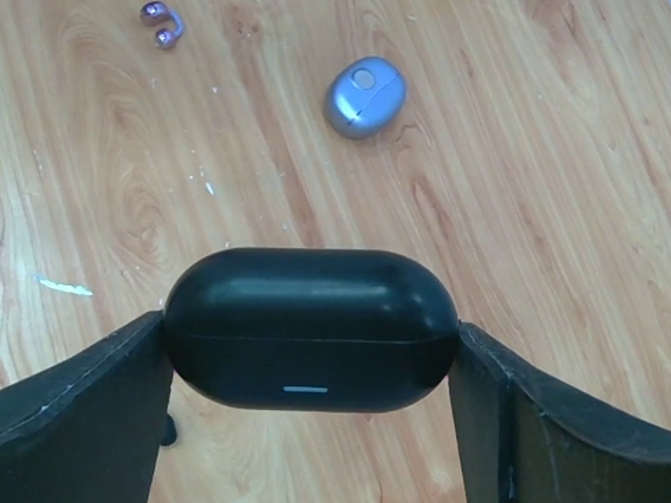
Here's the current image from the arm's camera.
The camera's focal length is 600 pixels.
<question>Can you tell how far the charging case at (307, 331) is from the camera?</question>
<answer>Roughly 12.5cm</answer>
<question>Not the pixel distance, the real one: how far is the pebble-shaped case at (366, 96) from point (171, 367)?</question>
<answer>Roughly 29.9cm</answer>
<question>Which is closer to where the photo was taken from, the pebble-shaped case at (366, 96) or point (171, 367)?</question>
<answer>Point (171, 367)</answer>
